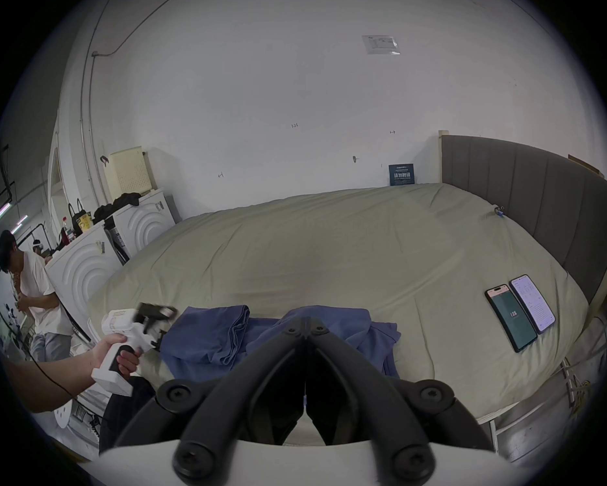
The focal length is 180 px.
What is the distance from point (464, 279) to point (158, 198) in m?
1.925

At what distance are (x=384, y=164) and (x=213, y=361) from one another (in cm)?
127.5

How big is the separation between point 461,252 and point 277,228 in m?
0.664

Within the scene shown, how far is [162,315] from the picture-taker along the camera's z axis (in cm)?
37.7

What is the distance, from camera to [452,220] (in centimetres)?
50.1

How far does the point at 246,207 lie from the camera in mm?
1177

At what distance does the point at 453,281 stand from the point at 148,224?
1.785 meters

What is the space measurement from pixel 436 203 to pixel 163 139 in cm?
203.4

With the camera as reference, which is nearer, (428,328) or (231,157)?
(428,328)

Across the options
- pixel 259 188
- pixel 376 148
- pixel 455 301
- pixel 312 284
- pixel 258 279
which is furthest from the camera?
pixel 259 188

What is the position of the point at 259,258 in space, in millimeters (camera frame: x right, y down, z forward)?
(-144, 50, 583)

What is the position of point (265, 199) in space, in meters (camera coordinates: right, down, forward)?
(-0.284, -0.319, 1.323)

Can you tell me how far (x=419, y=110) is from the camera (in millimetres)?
817

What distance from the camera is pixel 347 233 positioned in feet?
1.985

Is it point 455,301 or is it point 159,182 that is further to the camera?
point 159,182

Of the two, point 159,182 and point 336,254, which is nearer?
point 336,254

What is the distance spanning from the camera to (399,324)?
290 millimetres

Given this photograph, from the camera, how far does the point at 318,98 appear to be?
910 millimetres

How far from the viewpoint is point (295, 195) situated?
1.168 meters

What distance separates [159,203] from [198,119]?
2.525 ft

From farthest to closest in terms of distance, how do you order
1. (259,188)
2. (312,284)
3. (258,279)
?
(259,188), (258,279), (312,284)

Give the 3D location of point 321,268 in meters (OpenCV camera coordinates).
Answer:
(0.048, 0.067, 0.478)

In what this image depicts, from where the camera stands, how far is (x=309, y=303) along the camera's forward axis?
38.6cm
